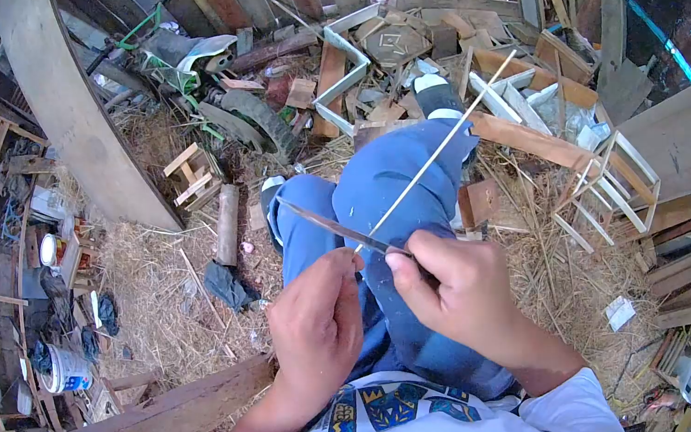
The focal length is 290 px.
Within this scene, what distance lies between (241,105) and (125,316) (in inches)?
45.73

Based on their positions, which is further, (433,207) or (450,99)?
(450,99)

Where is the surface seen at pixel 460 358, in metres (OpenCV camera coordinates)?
(0.149, 0.182, 0.312)

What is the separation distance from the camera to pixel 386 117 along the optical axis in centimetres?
100.7

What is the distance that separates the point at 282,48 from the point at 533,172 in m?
1.202

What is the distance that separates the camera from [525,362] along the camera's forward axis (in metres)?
0.223

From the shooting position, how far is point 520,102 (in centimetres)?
80.7

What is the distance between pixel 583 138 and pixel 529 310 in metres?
0.725

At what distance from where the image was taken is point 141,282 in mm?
1052

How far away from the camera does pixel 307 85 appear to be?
111.9 centimetres

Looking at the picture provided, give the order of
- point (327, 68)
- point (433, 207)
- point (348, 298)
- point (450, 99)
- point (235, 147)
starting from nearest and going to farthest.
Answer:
point (348, 298), point (433, 207), point (450, 99), point (327, 68), point (235, 147)

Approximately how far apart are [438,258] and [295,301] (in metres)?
0.109

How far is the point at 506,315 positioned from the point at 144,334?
1.400 m

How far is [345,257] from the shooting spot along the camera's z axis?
0.681 ft

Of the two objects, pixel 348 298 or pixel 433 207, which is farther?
pixel 433 207

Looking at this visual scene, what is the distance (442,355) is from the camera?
312 mm

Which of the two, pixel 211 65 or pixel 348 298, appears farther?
pixel 211 65

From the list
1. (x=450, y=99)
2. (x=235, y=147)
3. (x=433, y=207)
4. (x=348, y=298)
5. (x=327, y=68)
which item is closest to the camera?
(x=348, y=298)

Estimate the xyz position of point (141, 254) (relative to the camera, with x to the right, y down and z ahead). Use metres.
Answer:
(-0.931, 0.158, 1.049)

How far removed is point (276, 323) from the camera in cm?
20.0

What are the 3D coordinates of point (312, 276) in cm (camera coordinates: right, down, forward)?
(-2.3, 4.3, 19.6)

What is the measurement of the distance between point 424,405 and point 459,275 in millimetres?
174

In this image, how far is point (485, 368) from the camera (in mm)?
313
